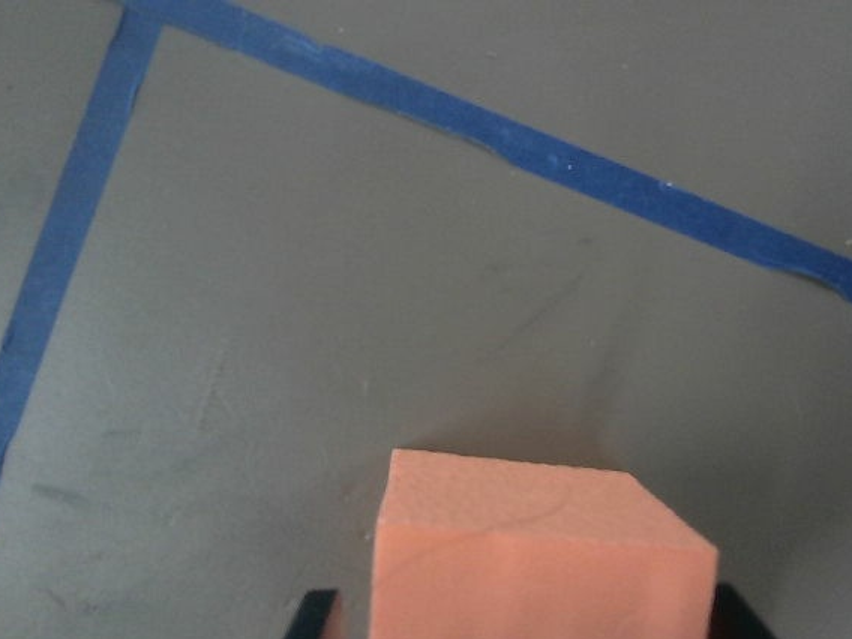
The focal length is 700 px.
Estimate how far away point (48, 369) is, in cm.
16.7
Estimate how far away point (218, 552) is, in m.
0.172
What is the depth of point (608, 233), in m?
0.169
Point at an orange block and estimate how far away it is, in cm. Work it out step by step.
Pixel: (542, 591)
Edges: (374, 584), (709, 604)
Size in the image = sqrt((709 - 374)^2 + (604 - 584)^2) = 336 px
True size ≈ 5.6 cm
Distance = focal length * true size / size in the image = 700 * 5.6 / 336 = 11.7 cm
